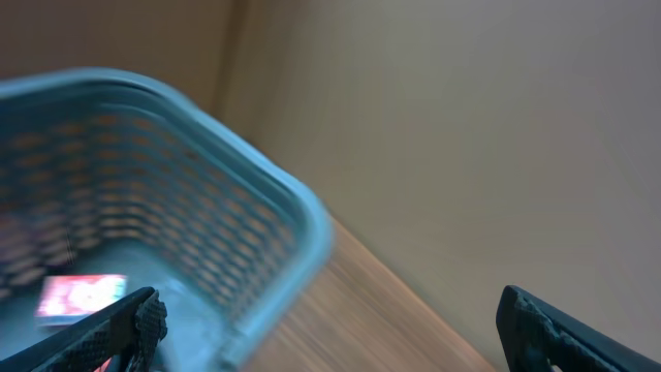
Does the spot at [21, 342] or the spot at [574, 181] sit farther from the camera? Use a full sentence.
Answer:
From the camera's viewpoint, the farther of the spot at [21, 342] and the spot at [574, 181] is the spot at [574, 181].
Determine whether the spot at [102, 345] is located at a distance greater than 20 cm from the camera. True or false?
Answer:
false
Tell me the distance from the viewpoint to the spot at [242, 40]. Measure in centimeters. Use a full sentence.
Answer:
The range from the camera to the spot at [242, 40] is 64.0 cm.
